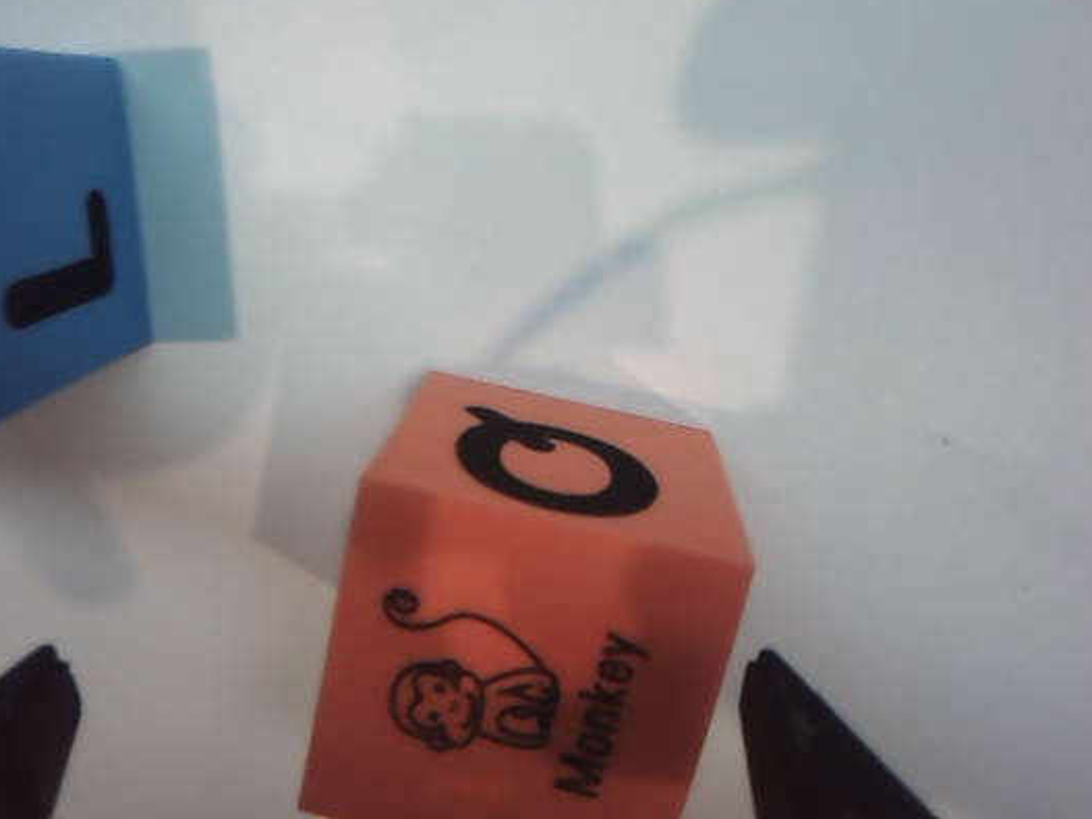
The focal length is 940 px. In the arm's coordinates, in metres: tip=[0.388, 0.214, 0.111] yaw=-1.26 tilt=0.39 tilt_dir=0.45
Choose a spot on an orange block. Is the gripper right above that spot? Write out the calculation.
Orange block: at (529, 623)
Spot straight below the gripper: (442, 581)
Offset right in the picture ≈ 0.011 m
Offset up in the picture ≈ -0.005 m
Picture right, in the arm's axes = (cos(yaw), sin(yaw)) = (cos(-1.26), sin(-1.26)) = (0.306, -0.952)
Picture up, in the arm's axes = (-sin(yaw), cos(yaw)) = (0.952, 0.306)
Move = offset right × picture right + offset up × picture up = 0.011 × (0.306, -0.952) + (-0.005) × (0.952, 0.306) = (-0.001, -0.012) m
New position = tip + move = (0.388, 0.214) + (-0.001, -0.012) = (0.387, 0.202) m
Length of the move = √((-0.001)² + (-0.012)²) = 0.012 m
Lined up (within 0.02 m)? 0.012 < 0.02, so yes
